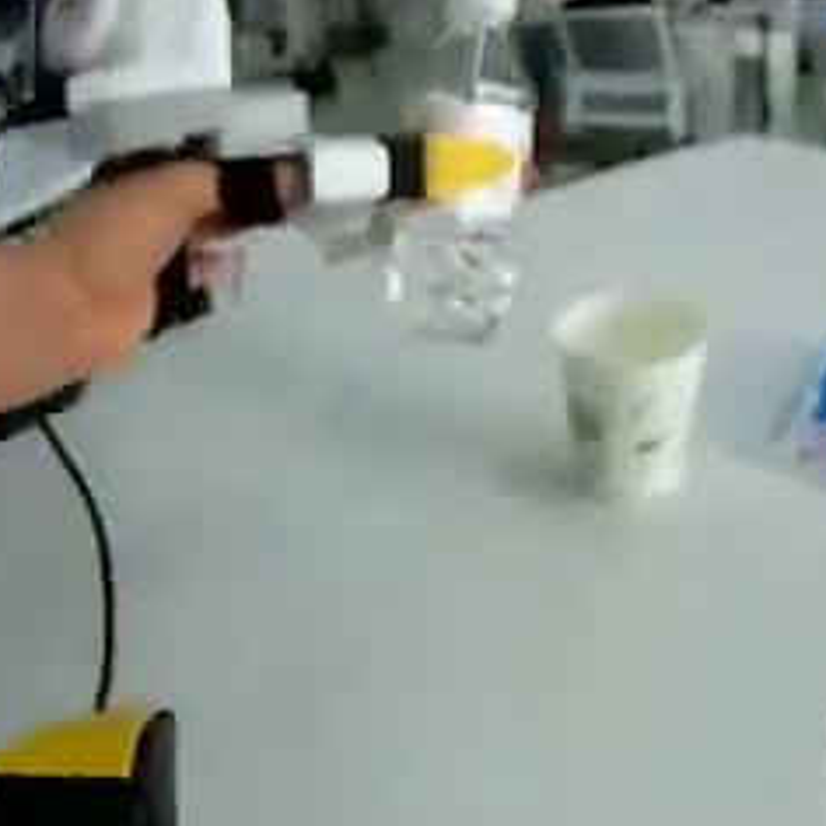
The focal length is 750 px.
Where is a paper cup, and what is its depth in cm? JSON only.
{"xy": [659, 386], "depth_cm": 30.8}
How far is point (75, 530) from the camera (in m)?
0.347
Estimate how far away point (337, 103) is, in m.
5.386
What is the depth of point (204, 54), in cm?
23.5
